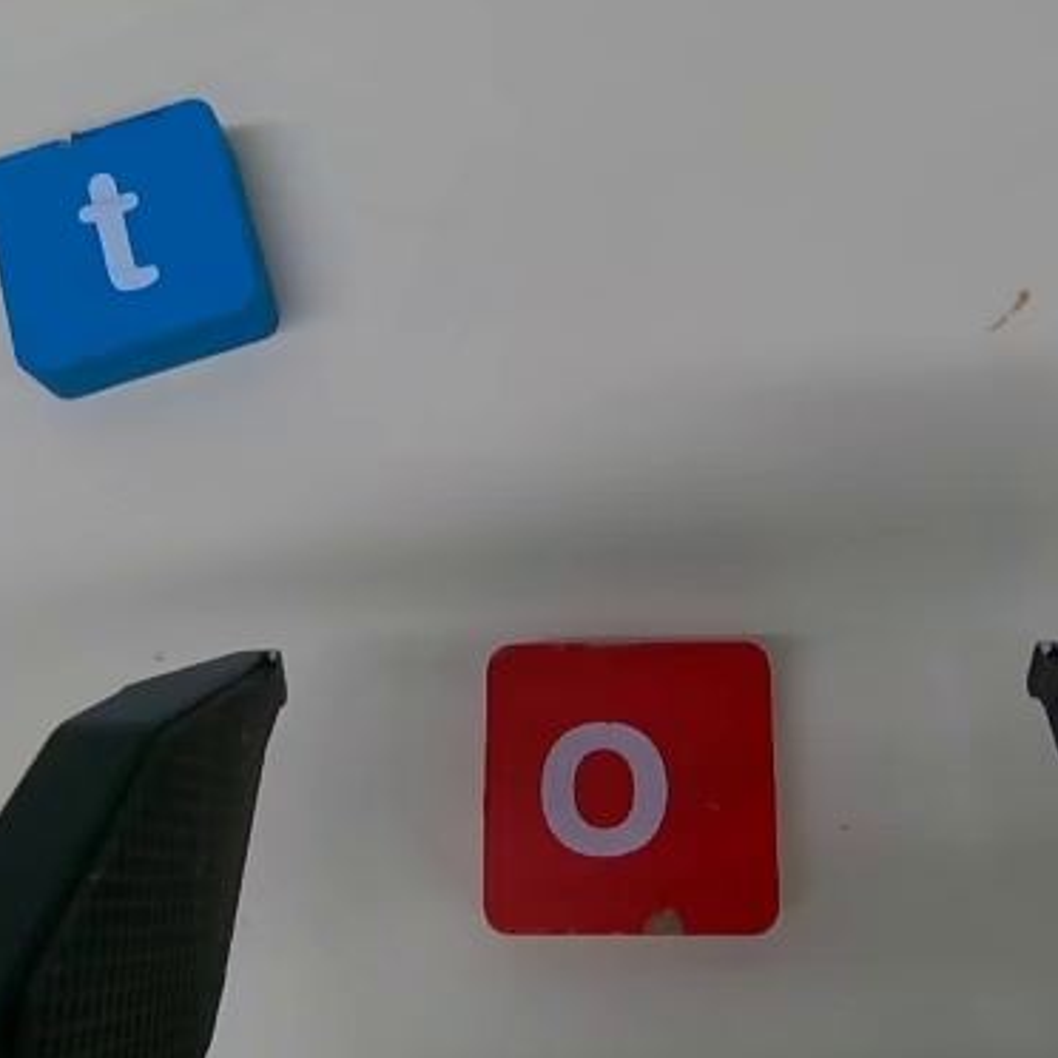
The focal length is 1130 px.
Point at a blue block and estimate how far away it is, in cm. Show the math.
Position in the image: (135, 277)
Edges: (4, 287), (249, 213)
Apparent size = sqrt((249 - 4)^2 + (287 - 213)^2) = 256 px
Physical size ≈ 3.2 cm
Distance = focal length * physical size / apparent size = 1130 * 3.2 / 256 = 14.1 cm
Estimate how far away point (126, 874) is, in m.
0.068
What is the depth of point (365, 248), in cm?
14.9
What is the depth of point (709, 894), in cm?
11.7
